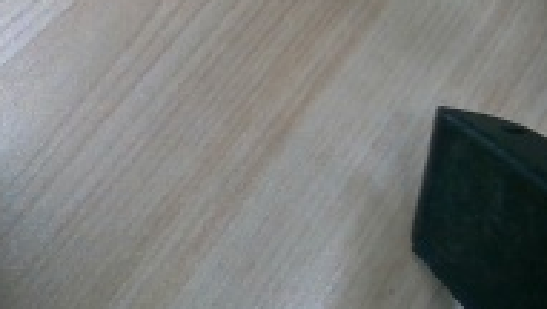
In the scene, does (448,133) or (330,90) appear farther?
(330,90)

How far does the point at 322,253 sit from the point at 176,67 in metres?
0.041

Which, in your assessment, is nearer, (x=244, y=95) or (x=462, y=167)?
(x=462, y=167)

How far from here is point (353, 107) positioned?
0.116 m

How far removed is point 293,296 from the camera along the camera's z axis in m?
0.101

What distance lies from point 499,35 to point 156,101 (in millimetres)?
66

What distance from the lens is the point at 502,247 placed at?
0.085 m

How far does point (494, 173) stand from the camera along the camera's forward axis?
0.086 metres

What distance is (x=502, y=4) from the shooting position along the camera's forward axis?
0.131 metres

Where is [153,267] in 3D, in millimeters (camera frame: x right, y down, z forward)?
(-19, 18, 98)

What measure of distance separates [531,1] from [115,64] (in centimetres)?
8.1

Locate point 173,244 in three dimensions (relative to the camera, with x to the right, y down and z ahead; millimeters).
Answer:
(-16, 15, 100)

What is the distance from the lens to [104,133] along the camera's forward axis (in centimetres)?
10.5

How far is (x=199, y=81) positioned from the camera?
112 mm

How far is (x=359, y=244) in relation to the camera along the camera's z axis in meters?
0.107

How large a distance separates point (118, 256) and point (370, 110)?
0.170 feet

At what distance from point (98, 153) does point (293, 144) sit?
3.4cm

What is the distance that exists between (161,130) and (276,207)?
24 millimetres

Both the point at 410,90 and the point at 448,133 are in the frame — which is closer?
the point at 448,133

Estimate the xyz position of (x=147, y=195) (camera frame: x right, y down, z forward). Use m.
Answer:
(-0.021, 0.007, 0.102)

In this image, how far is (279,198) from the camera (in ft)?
0.351
